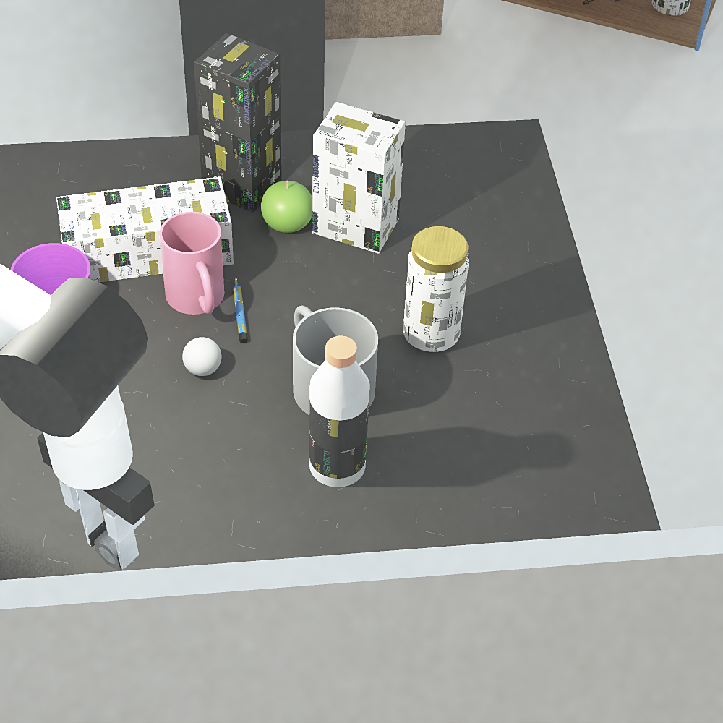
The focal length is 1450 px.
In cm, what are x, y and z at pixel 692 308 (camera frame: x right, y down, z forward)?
(64.8, -10.4, 284.5)

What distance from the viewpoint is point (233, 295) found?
168.5 centimetres

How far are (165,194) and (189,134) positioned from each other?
1.448 meters

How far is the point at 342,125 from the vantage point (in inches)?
65.40

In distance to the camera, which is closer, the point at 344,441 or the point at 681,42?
the point at 344,441

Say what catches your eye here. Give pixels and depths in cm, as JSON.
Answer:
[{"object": "jar", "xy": [435, 288], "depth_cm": 156.0}, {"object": "box", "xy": [357, 176], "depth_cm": 166.9}]

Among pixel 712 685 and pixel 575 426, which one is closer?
pixel 712 685

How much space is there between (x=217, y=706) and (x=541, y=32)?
272.1cm

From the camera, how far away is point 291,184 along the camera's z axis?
1.736 meters

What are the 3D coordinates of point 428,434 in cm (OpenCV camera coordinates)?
(7.2, 7.9, 156.4)

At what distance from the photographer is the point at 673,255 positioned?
2941 millimetres

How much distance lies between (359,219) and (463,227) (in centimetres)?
14.2

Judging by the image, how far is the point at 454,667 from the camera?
947 millimetres

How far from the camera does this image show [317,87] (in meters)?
3.054

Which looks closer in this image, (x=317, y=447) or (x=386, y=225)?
(x=317, y=447)

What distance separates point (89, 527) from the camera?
1339 millimetres

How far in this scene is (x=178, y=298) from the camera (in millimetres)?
1655

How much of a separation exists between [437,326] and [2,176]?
0.604 meters
